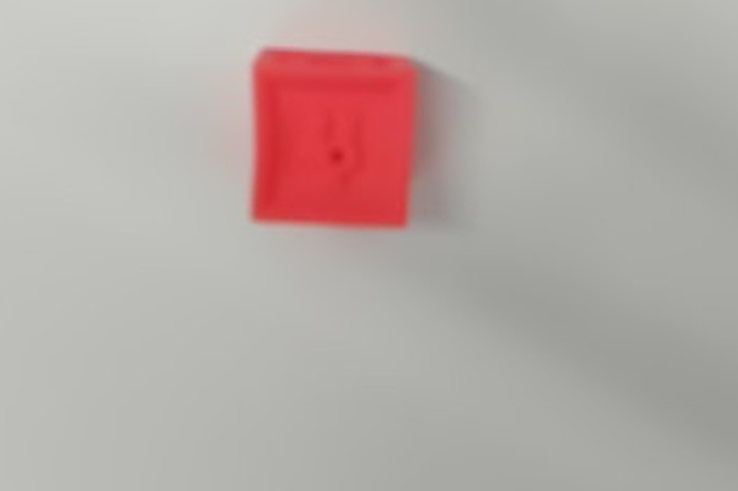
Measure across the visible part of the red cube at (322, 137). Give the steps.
Physical size: about 5.1 cm
Opposite edges: (258, 134), (411, 142)
Size in pixels = sqrt((411 - 258)^2 + (142 - 134)^2) = 153 px
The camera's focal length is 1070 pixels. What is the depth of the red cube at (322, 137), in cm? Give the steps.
Distance from the camera = focal length * physical size / size in pixels = 1070 * 5.1 / 153 = 35.7 cm
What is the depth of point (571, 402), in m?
0.43
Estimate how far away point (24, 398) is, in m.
0.43
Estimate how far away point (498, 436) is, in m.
0.44
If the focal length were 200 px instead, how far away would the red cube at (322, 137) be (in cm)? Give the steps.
Distance from the camera = focal length * physical size / size in pixels = 200 * 5.1 / 153 = 6.7 cm
